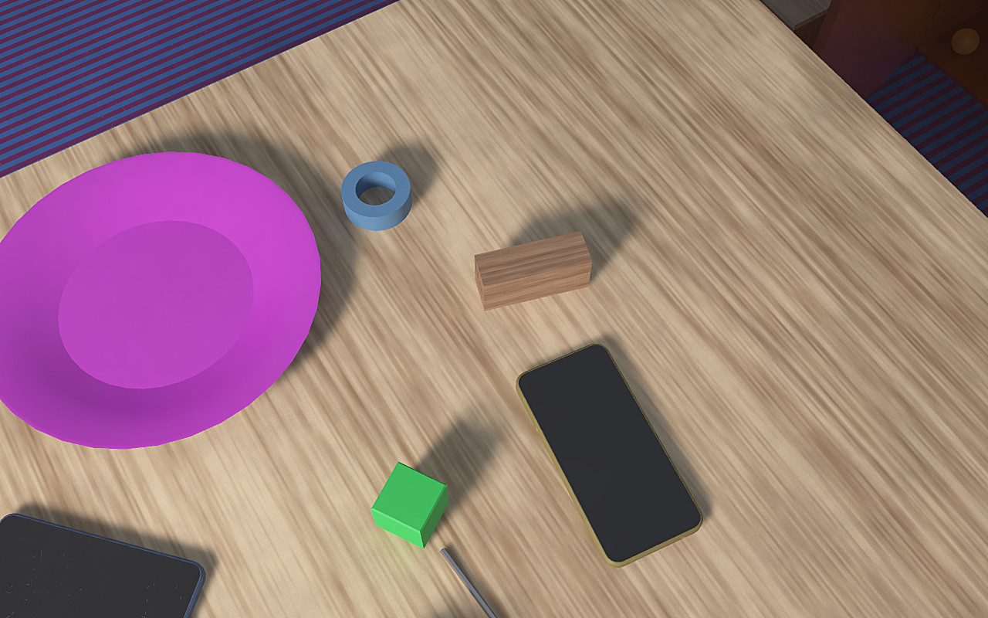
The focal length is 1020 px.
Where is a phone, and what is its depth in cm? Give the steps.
Pixel: (608, 455)
Edge pixels: (560, 357), (659, 549)
Apparent size = sqrt((659 - 560)^2 + (549 - 357)^2) = 216 px
Real size: about 15.3 cm
Depth = focal length * real size / apparent size = 1020 * 15.3 / 216 = 72.2 cm
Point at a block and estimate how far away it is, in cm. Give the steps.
Pixel: (532, 270)
Edge pixels: (476, 283), (589, 257)
Apparent size = sqrt((589 - 476)^2 + (283 - 257)^2) = 116 px
Real size: about 8.5 cm
Depth = focal length * real size / apparent size = 1020 * 8.5 / 116 = 74.7 cm
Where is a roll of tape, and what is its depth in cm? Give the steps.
Pixel: (376, 178)
Edge pixels: (371, 161), (382, 230)
Apparent size = sqrt((382 - 371)^2 + (230 - 161)^2) = 70 px
Real size: about 5.8 cm
Depth = focal length * real size / apparent size = 1020 * 5.8 / 70 = 84.5 cm
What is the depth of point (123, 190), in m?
0.804
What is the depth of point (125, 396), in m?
0.725
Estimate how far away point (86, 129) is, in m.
1.659
